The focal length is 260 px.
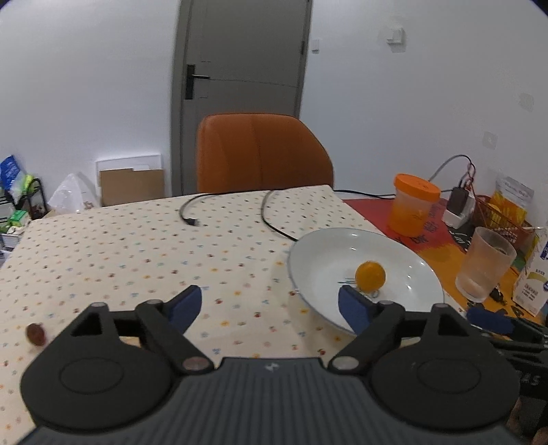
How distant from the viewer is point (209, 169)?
1.841ft

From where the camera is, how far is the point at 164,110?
1383mm

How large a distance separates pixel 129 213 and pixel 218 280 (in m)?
0.256

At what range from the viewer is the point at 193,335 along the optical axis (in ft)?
0.771

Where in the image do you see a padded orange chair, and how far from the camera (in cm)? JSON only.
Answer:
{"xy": [260, 154], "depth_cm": 72.8}

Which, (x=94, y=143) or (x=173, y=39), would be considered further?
(x=94, y=143)

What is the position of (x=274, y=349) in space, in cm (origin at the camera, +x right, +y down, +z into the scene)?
(0.2, 11.8, 23.0)

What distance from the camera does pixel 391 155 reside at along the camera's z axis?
1.021 meters

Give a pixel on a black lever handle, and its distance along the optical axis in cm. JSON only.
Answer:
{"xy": [190, 82], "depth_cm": 134.0}

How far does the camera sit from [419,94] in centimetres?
79.2

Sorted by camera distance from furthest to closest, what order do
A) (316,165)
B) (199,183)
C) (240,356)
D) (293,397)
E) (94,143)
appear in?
(94,143) → (316,165) → (199,183) → (240,356) → (293,397)

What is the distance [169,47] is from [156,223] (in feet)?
4.624

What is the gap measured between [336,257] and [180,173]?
150.0 centimetres

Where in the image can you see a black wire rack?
(32, 212)

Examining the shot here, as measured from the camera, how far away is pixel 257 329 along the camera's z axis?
0.250m

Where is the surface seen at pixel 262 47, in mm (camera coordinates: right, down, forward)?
(-63, -1196, 1373)

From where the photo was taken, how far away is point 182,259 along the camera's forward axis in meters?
0.332

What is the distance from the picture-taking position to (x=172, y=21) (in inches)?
42.75

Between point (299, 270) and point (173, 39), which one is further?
point (173, 39)

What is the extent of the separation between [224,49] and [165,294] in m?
1.596
